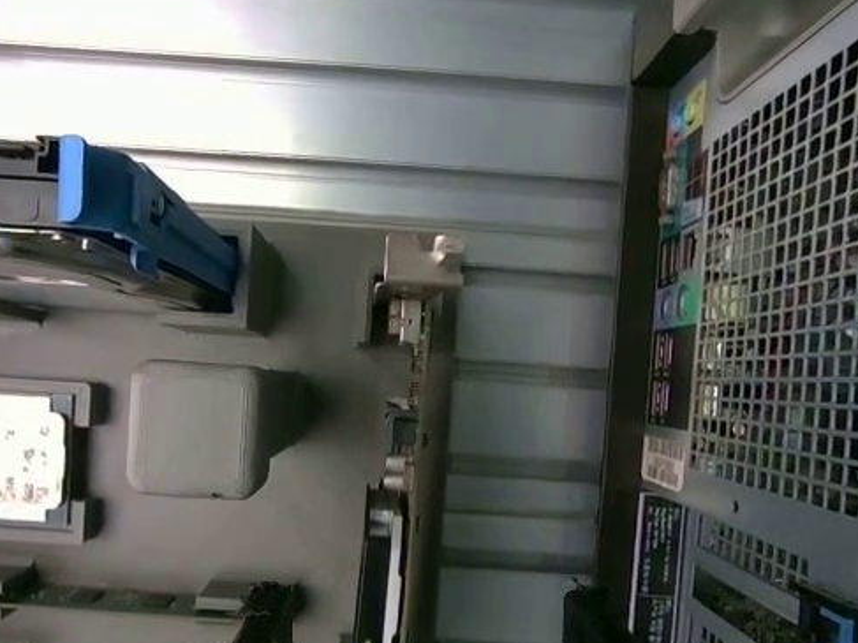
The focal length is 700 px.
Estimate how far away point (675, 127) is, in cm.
26.3
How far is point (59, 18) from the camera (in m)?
0.288
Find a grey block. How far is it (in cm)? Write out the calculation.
Position in the image: (208, 423)
Opposite edges: (213, 496), (221, 365)
Span in pixels = √((221 - 213)² + (496 - 365)²) = 131 px
Real span ≈ 2.8 cm
Depth = focal length · real span / span in pixels = 700 · 2.8 / 131 = 15.0 cm
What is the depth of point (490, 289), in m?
0.290
